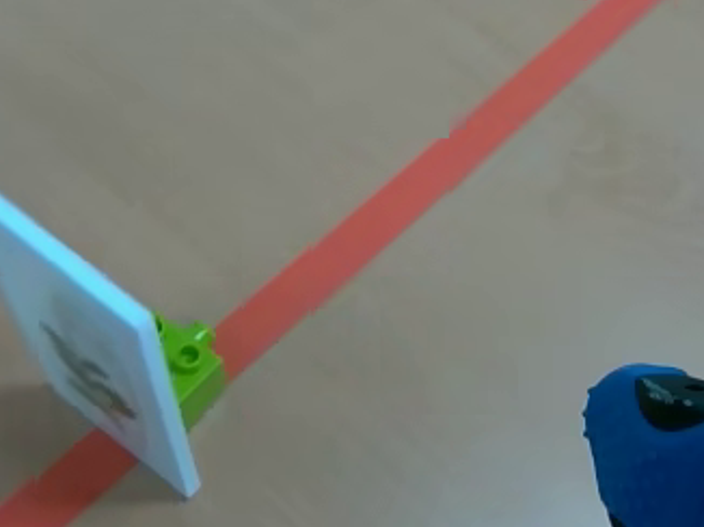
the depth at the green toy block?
27.6cm.

